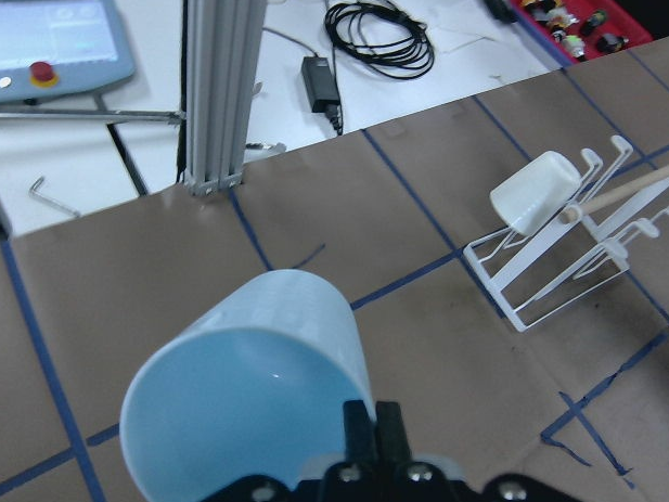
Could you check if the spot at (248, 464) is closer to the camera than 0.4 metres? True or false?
True.

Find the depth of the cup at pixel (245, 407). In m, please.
Around 0.202 metres.

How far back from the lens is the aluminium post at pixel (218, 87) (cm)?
Estimated at 48.7 centimetres.

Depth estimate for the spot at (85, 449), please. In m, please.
0.461 metres.

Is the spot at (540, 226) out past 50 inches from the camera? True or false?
False.

